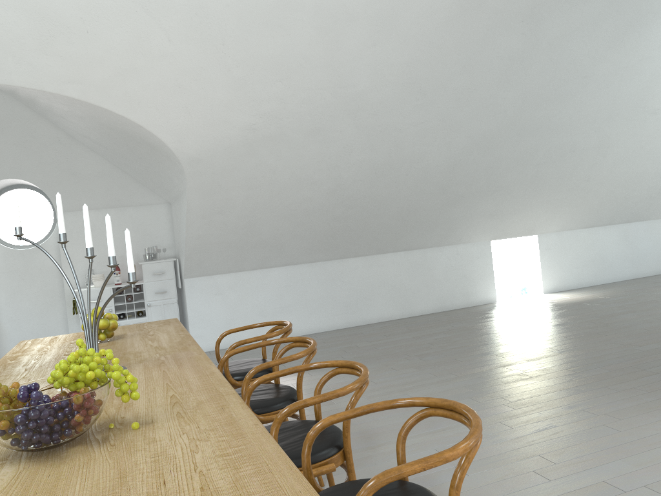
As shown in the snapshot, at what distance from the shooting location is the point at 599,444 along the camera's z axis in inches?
123

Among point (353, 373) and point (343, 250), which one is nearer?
point (353, 373)

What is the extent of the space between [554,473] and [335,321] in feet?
15.7

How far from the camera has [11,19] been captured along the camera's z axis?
3.84 m

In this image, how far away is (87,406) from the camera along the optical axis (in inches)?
60.7

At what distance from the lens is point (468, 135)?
6262 millimetres

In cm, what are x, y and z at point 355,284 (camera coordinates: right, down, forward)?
(33, 71, 761)

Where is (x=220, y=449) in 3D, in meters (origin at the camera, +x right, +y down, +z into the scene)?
(-0.28, 0.55, 1.45)

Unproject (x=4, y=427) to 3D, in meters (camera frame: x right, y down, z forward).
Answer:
(-0.83, 0.50, 1.45)

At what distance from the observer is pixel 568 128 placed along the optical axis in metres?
6.71

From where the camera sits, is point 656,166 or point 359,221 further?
point 656,166

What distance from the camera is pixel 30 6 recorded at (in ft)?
12.5

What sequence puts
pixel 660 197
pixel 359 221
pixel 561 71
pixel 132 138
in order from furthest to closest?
pixel 660 197
pixel 359 221
pixel 561 71
pixel 132 138

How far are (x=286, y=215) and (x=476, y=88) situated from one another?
2.43 meters

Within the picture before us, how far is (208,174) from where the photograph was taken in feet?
18.2

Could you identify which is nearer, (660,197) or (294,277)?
(294,277)

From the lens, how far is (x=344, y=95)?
5.27m

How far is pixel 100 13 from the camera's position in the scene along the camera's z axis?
157 inches

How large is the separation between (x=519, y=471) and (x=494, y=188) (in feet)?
15.9

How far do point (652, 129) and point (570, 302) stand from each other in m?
2.45

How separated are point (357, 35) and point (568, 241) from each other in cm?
563

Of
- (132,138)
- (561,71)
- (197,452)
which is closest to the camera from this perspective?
(197,452)

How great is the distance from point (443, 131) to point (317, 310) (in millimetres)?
2836
